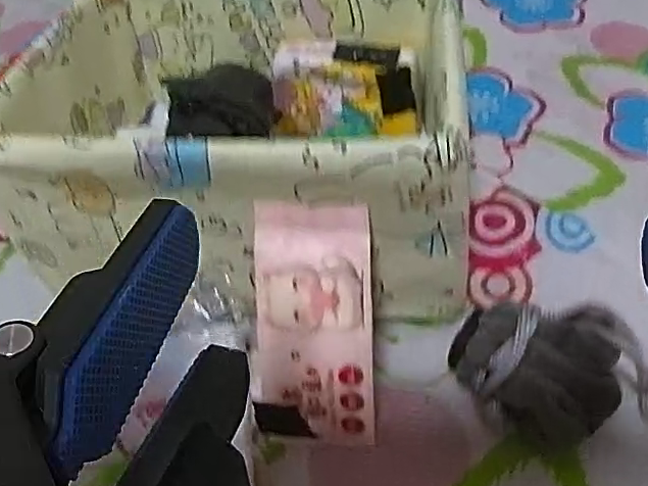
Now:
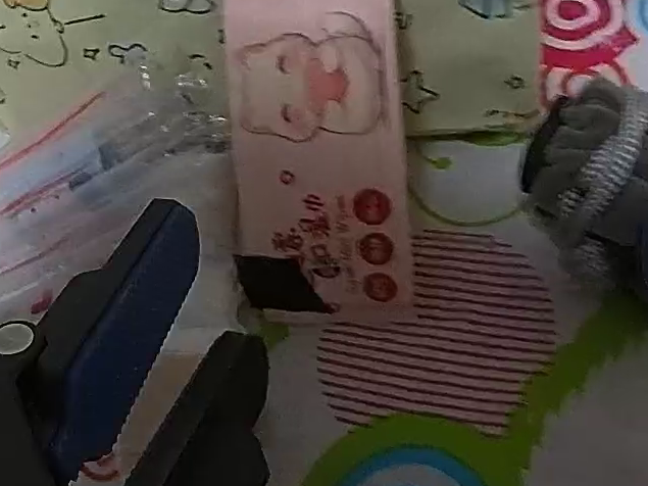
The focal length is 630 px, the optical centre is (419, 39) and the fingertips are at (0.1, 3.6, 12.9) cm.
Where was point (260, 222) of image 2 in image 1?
[274, 382]
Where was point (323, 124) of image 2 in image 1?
[321, 323]
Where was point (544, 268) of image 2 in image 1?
[463, 415]
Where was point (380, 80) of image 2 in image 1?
[360, 298]
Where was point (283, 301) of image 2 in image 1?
[283, 430]
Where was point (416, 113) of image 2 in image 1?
[378, 307]
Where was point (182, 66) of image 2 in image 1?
[213, 267]
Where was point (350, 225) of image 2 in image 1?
[335, 386]
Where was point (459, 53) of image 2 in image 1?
[411, 274]
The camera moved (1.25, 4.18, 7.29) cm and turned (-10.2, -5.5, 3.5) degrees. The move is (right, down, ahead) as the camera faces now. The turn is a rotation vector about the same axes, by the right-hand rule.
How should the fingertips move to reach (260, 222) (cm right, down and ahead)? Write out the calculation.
In image 1: (274, 382)
Lens distortion: too large to triangulate
Estimated depth ~ 14.0 cm
Right of the camera ~ -3.7 cm
Down from the camera ~ 4.3 cm
From the fingertips = (right, down, depth) - fingertips = (-3.7, 4.3, 14.0) - (0.1, 3.6, 12.9) = (-3.8, 0.7, 1.1) cm
Between the fingers? maybe
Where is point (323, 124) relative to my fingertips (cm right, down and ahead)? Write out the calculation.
In image 1: (321, 323)
Lens distortion: too large to triangulate
Estimated depth ~ 13.6 cm
Right of the camera = (x - centre x) * depth / focal length = (323 - 419) * 13.6 / 630 = -2.1 cm
Down from the camera = (y - centre y) * depth / focal length = (124 - 39) * 13.6 / 630 = 1.8 cm
From the fingertips = (right, down, depth) - fingertips = (-2.1, 1.8, 13.6) - (0.1, 3.6, 12.9) = (-2.2, -1.8, 0.7) cm
Between the fingers? maybe
